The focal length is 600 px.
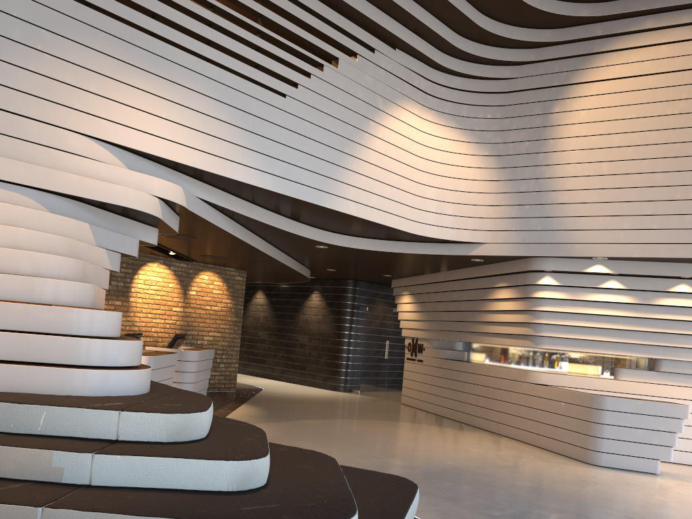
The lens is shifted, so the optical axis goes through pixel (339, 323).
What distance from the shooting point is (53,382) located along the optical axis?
11.6 ft

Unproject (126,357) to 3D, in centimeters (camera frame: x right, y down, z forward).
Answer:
(-139, 22, 389)

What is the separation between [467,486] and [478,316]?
461 centimetres

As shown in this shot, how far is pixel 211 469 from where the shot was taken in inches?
120

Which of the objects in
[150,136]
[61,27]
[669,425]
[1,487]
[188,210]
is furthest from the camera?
[669,425]

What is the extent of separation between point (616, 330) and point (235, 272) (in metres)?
7.28

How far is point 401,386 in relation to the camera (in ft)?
43.6

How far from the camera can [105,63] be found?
16.6ft

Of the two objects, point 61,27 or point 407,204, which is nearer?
point 61,27

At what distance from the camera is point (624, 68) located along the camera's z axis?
25.3 ft

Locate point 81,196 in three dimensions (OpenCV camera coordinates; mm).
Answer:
(-2107, -1044, 4872)

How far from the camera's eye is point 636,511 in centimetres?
556

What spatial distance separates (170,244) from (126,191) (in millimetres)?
3973

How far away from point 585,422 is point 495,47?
527 cm

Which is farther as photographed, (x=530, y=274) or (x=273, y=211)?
(x=530, y=274)

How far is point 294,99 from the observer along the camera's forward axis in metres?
6.63

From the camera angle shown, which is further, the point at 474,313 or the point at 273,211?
the point at 474,313

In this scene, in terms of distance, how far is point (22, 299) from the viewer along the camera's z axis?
3868 mm

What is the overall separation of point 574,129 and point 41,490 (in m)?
7.71

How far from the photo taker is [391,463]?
670cm

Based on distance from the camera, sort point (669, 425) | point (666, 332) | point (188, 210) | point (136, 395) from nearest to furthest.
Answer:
point (136, 395) < point (188, 210) < point (669, 425) < point (666, 332)

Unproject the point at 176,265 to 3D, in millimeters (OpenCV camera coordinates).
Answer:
(-3076, -1100, 11287)

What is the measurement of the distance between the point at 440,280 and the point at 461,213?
8.76 ft
